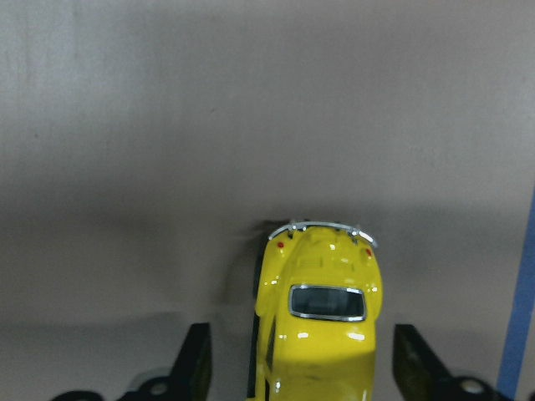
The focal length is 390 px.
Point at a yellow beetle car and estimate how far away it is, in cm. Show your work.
Location: (320, 284)
Endpoints: (255, 308), (375, 319)
Span in pixels = √((375 - 255)² + (319 - 308)²) = 121 px
True span ≈ 4.2 cm
Distance = focal length · true span / span in pixels = 390 · 4.2 / 121 = 13.5 cm
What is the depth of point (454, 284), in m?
0.17
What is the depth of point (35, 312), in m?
0.16
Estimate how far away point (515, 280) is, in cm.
16.9
